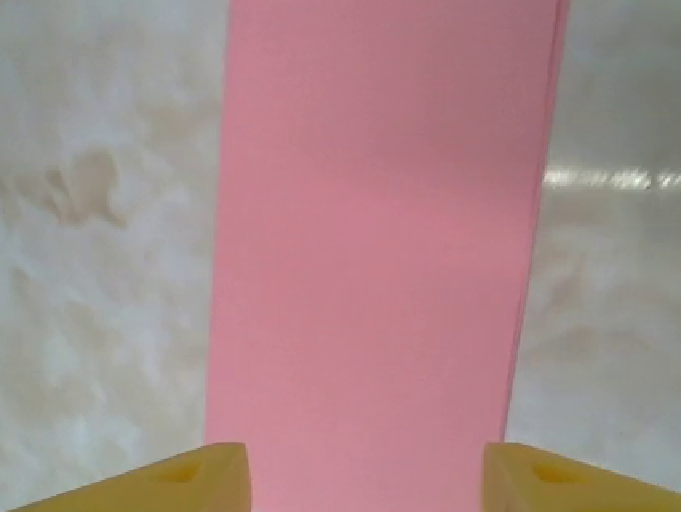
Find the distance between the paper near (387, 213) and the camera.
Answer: 0.163 meters
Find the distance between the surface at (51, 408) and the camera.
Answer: 0.254 meters
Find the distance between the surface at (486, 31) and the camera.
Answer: 0.143 meters
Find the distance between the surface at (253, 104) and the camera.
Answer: 0.181 meters
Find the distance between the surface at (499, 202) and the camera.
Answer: 0.147 meters
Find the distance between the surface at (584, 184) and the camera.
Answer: 0.137 meters
